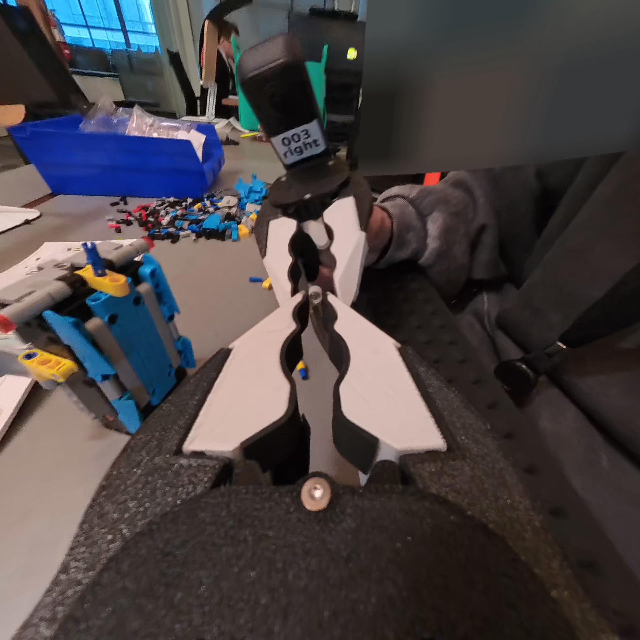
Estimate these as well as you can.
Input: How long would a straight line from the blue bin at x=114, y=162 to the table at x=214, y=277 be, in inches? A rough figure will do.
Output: 14 inches
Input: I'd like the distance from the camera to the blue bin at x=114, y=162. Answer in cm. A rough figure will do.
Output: 47 centimeters
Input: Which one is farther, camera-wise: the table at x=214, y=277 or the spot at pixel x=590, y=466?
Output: The table at x=214, y=277
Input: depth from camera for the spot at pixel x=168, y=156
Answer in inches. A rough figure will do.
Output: 18 inches
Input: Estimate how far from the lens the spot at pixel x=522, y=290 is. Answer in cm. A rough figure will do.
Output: 27 centimeters
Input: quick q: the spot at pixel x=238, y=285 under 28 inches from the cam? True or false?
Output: True
